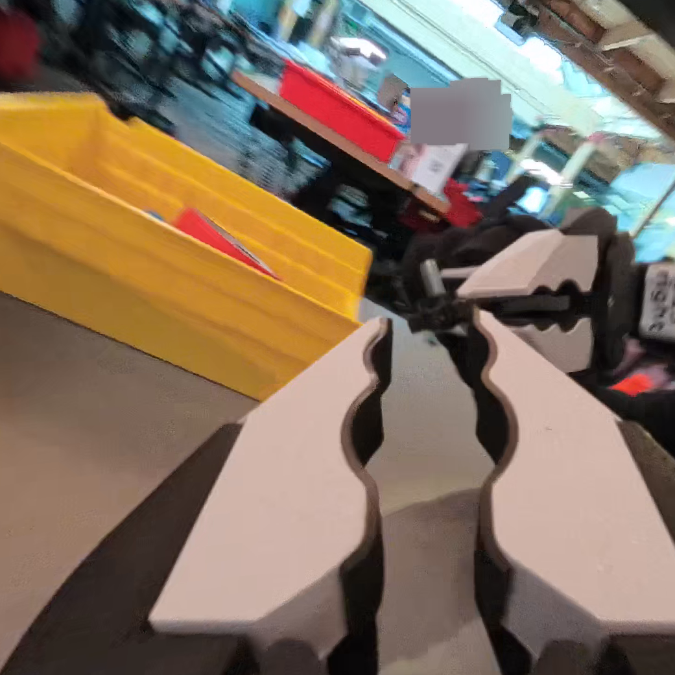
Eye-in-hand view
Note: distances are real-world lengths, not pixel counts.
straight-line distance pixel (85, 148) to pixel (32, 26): 126.7 in.
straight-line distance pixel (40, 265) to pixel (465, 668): 14.5 in.
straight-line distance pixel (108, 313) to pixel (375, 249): 95.2 in.
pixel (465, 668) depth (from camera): 11.3 in.
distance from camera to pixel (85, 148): 21.1 in.
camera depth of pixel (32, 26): 123.6 in.
